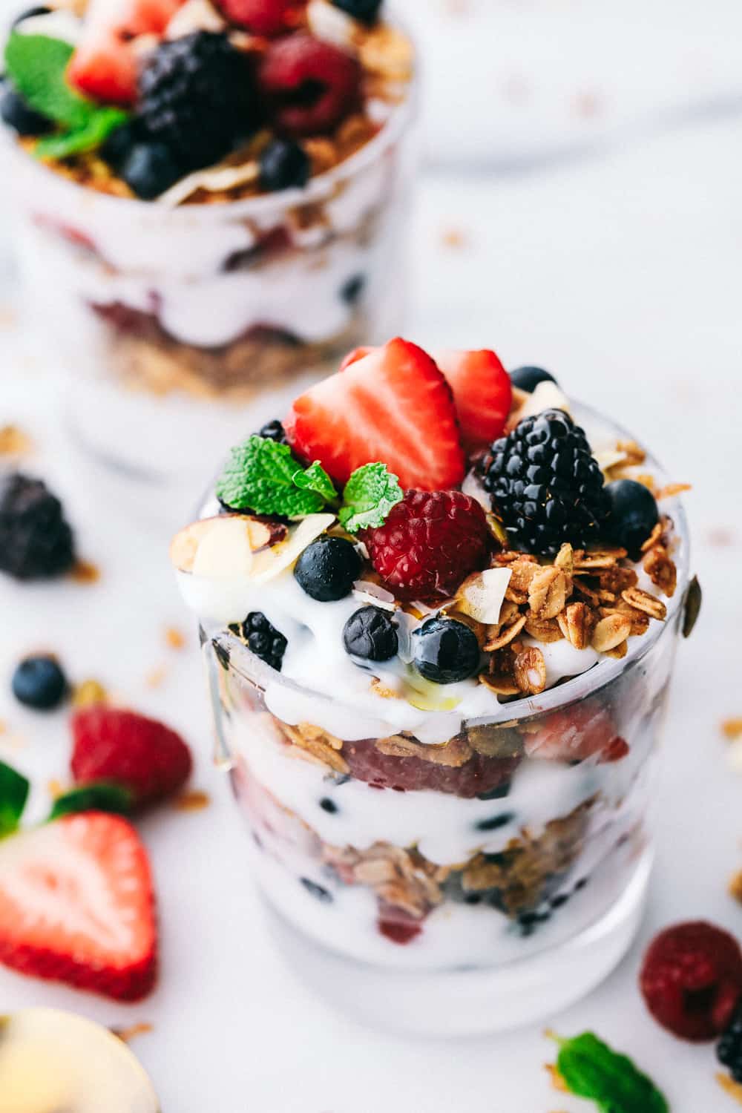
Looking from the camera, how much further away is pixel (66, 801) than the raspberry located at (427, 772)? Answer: 10.1 cm
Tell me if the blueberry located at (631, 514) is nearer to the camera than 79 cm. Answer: yes
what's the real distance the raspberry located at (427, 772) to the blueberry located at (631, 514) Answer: 5.9 cm
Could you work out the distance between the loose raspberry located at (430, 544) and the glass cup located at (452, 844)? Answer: 5.4 cm
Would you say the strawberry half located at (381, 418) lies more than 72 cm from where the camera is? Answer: no
